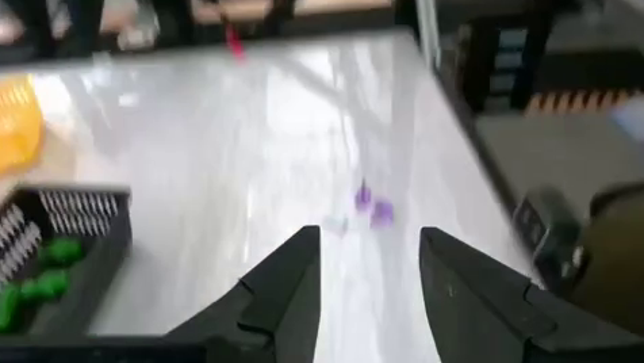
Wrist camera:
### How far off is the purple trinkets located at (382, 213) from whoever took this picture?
0.418 meters

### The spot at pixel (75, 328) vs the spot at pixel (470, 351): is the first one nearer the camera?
No

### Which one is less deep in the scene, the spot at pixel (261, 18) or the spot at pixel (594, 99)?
The spot at pixel (261, 18)

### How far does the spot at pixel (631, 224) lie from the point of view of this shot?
0.345 meters

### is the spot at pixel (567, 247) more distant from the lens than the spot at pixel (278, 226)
No

